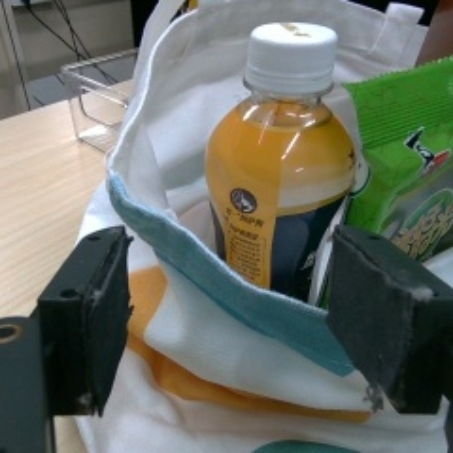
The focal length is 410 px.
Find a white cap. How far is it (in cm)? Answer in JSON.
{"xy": [291, 48], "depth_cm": 13.4}
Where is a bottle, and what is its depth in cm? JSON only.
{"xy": [280, 151], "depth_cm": 14.8}
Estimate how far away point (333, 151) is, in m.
0.15
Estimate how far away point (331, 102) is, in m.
0.15
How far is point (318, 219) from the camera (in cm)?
16.0
